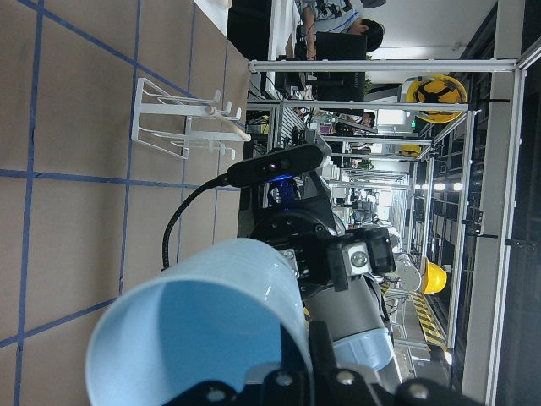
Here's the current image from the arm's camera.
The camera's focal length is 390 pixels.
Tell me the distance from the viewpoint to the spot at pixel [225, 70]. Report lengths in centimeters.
Looks like 124.2 cm.
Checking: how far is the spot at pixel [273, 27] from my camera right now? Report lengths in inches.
The camera is 82.9 in from the spot at pixel [273, 27].
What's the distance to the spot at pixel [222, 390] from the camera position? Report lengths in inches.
4.2 in.
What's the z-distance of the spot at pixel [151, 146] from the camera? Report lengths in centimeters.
Roughly 86.1 cm.
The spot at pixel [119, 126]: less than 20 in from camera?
No.
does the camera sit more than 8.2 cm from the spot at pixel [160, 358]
Yes.
